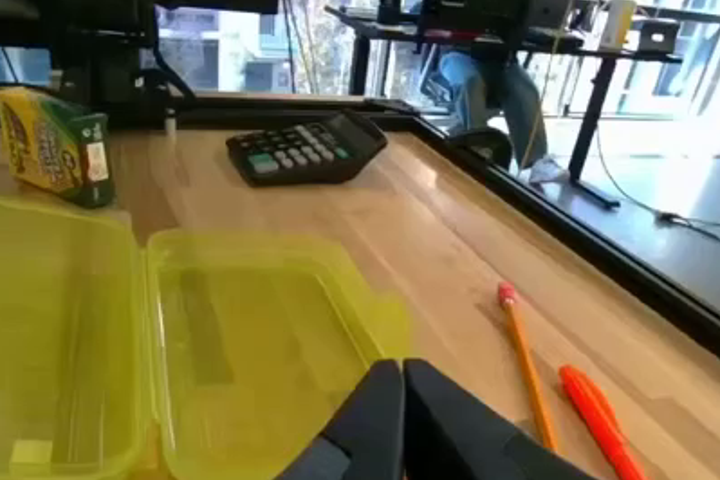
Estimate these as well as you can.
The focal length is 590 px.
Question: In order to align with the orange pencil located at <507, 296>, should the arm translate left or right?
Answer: Right.

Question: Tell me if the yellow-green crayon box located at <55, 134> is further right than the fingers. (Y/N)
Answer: N.

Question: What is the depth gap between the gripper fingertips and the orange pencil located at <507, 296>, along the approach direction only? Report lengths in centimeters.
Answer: 29.6 centimeters.

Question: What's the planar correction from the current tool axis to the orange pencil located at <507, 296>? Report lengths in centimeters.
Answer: 10.3 centimeters right, 10.1 centimeters down.

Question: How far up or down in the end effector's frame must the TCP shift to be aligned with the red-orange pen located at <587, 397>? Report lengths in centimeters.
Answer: 11.9 centimeters down.

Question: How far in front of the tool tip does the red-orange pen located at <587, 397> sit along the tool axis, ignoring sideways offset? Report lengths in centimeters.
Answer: 18.9 centimeters.

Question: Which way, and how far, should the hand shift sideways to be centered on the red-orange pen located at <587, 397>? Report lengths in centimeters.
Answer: 12.2 centimeters right.

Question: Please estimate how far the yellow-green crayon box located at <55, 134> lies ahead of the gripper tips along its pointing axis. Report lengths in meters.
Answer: 0.374 meters.

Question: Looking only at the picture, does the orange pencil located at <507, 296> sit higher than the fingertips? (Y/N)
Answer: Y.

